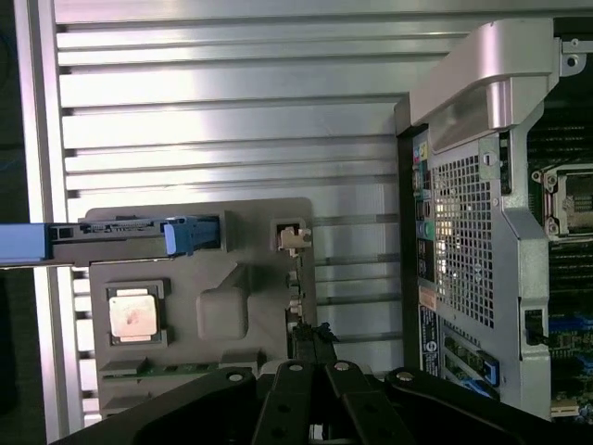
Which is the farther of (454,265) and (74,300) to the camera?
(74,300)

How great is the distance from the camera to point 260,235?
35.6 cm

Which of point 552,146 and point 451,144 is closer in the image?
point 451,144

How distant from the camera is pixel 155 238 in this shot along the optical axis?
0.667 feet

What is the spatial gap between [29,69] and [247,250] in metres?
0.278

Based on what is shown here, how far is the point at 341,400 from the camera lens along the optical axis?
88 mm

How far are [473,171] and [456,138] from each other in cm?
3.8

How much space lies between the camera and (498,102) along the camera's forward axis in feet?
0.667

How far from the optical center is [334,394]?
0.309ft

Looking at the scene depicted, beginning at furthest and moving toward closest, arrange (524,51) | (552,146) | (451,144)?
(552,146) → (451,144) → (524,51)

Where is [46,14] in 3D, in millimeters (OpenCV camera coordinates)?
(-244, -208, 354)

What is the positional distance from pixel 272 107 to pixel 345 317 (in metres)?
0.221

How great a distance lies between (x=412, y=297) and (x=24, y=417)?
57.29 inches

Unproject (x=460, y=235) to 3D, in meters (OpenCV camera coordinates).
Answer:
(0.120, 0.006, 0.263)

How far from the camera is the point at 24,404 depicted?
121.2 centimetres

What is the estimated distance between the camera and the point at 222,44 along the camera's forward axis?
355 millimetres

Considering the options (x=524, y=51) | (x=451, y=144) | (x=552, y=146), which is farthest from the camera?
(x=552, y=146)

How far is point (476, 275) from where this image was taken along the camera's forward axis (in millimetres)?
243

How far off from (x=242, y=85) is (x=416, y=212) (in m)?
0.209

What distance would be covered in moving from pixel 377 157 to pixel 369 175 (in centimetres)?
2.0

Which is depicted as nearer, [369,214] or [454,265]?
[454,265]

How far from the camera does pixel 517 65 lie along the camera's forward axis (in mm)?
195

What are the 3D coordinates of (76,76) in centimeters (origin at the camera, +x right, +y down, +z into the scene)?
(-21.5, -14.7, 35.4)
